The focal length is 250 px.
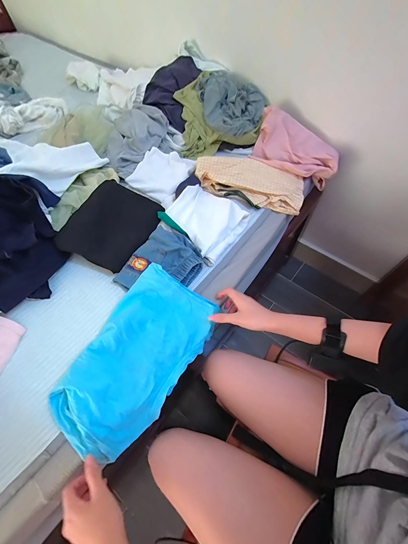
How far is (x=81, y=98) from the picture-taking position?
1.012 meters

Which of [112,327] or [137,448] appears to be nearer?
[112,327]

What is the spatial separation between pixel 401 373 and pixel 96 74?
53.38 inches

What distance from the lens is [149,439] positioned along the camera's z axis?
876mm

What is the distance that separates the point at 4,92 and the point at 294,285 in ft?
4.643

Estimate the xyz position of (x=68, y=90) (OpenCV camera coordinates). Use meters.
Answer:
(-0.557, -0.751, 1.031)

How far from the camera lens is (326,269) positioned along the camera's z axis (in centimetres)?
119.3

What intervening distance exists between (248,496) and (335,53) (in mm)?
848

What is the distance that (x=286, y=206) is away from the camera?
0.683 m

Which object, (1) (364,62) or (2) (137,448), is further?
(2) (137,448)

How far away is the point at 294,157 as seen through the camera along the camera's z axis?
735 mm

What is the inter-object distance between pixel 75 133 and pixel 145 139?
21.1 centimetres

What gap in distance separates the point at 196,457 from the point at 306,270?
101.2 centimetres

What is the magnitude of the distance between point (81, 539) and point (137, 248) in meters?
0.493

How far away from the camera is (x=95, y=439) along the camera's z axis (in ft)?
1.347

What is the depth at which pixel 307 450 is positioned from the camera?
0.435 metres

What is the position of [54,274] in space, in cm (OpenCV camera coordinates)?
(-34.3, 0.6, 57.5)

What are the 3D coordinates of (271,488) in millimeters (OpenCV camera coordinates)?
(113, 361, 416)

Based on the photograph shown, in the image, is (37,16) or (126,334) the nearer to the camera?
(126,334)

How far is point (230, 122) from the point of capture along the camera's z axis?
74.8 centimetres

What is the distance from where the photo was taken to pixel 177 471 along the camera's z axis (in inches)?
16.79

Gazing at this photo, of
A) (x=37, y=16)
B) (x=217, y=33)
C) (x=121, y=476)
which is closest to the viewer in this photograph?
(x=121, y=476)

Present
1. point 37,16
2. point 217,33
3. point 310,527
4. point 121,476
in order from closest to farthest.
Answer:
1. point 310,527
2. point 121,476
3. point 217,33
4. point 37,16
